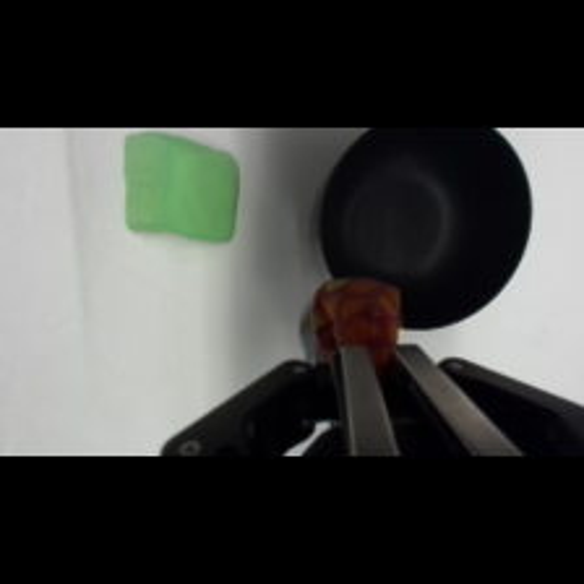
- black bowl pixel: (431,215)
